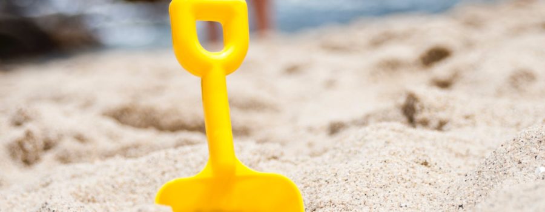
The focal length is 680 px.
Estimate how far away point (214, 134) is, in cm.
54.6
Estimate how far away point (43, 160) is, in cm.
73.7
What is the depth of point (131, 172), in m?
0.64
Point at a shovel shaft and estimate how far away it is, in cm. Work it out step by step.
Pixel: (218, 122)
Edge pixels: (213, 69), (225, 174)
Span in pixels = sqrt((225 - 213)^2 + (174 - 69)^2) = 106 px
True span ≈ 8.5 cm
Distance from the camera = focal length * true span / span in pixels = 680 * 8.5 / 106 = 54.5 cm
